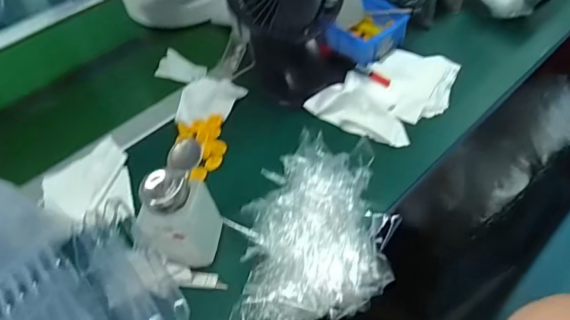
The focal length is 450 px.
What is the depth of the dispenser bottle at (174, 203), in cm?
42.9
